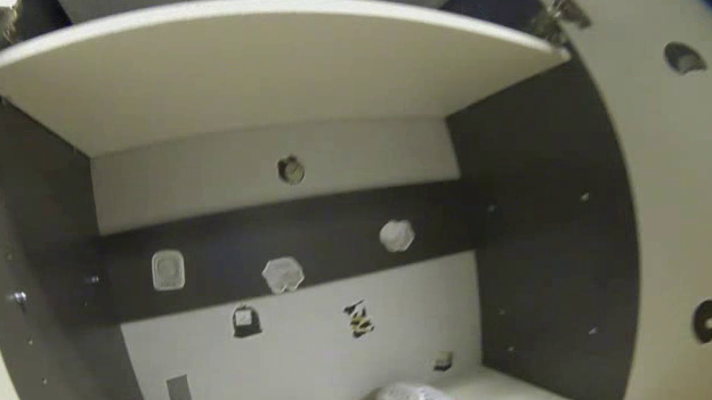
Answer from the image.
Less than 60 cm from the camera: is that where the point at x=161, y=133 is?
Yes

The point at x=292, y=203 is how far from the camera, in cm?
Estimated at 43.4 cm.

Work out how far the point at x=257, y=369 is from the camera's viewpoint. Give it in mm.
I'd say 379 mm.

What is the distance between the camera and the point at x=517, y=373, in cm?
About 42.0 cm.

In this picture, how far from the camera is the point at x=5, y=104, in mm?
Approximately 155 mm.

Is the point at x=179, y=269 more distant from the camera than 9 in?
Yes

